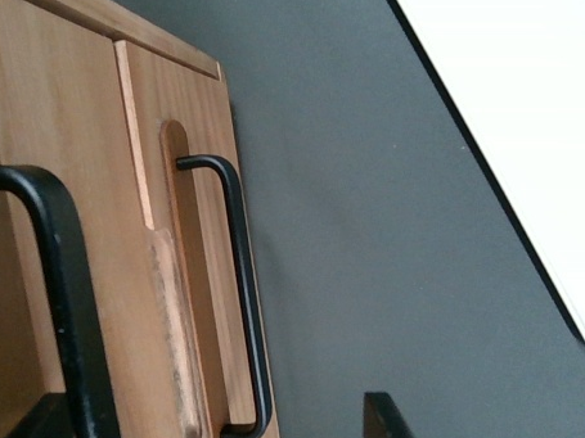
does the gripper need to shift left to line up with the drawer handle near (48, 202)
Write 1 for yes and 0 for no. 1
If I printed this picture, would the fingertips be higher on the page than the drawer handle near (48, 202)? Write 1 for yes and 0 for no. 0
